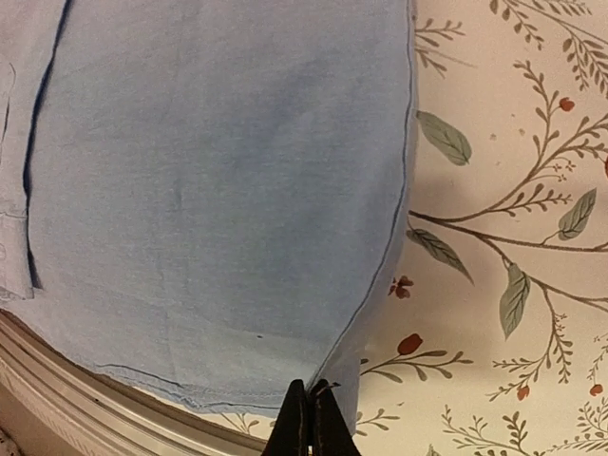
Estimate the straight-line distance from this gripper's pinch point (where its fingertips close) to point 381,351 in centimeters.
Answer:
3.9

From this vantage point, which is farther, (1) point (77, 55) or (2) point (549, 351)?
(1) point (77, 55)

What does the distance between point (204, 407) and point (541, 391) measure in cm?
16.8

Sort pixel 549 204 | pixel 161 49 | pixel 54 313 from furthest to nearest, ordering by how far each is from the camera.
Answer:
pixel 54 313, pixel 161 49, pixel 549 204

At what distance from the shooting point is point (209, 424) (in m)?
0.156

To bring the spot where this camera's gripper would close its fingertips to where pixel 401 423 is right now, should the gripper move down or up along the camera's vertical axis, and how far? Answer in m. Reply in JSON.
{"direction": "down", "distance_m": 0.037}

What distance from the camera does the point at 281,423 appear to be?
0.224ft

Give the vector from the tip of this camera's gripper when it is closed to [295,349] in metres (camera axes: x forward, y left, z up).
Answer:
(0.034, 0.005, 0.001)

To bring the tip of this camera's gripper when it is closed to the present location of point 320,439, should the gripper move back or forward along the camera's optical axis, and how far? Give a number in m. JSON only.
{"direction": "back", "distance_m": 0.032}

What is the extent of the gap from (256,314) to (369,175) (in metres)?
0.072

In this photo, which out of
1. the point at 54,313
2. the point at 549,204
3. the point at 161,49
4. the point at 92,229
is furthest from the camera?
the point at 54,313

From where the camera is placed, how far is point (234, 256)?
0.419 feet

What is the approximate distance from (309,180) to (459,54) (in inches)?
2.80

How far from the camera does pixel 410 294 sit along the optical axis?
0.113m

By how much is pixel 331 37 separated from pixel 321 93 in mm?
22

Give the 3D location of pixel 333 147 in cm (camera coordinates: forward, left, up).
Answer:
(11.0, -1.0, 2.7)

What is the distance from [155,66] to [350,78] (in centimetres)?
8.4

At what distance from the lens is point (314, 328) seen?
4.87 inches

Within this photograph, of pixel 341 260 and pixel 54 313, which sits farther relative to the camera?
pixel 54 313

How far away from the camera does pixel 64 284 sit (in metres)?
0.161

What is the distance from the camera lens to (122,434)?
186 millimetres

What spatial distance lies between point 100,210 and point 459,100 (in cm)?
16.3

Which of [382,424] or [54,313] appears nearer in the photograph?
[382,424]

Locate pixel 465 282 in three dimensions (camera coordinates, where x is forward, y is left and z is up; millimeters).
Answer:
(107, -58, -20)

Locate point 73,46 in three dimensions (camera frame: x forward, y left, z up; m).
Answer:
(0.126, 0.127, 0.099)

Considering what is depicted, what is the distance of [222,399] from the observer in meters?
0.146

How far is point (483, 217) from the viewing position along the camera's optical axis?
10.1cm
